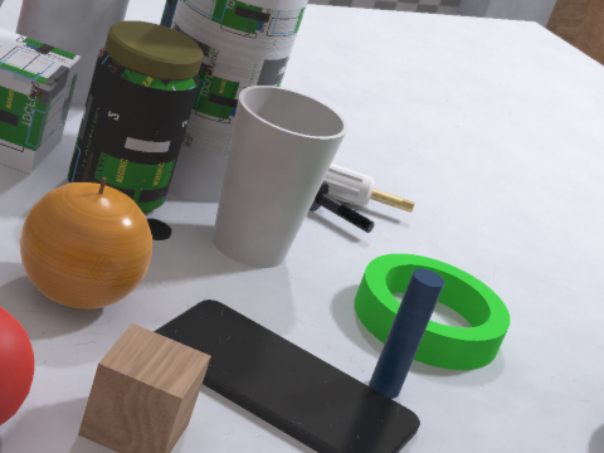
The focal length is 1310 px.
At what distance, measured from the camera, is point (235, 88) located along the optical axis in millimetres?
920

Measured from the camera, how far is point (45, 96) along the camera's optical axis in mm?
890

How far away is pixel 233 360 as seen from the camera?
2.549 feet

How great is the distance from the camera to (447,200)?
3.606 ft

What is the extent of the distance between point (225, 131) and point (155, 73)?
0.311 feet

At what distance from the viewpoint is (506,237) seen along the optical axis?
1.071 meters

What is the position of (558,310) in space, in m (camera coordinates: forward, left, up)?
(0.983, -0.192, -0.063)

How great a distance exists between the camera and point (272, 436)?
73.8 cm

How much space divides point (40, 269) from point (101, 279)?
0.116ft

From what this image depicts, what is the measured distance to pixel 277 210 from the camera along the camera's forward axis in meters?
0.875

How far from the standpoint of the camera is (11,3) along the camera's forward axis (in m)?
1.190

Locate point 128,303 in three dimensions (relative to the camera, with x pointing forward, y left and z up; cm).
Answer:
(81.2, 10.7, -4.8)

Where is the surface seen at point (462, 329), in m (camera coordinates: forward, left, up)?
(0.862, -0.105, -0.067)

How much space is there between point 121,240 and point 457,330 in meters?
0.237

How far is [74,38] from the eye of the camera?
100.9 centimetres
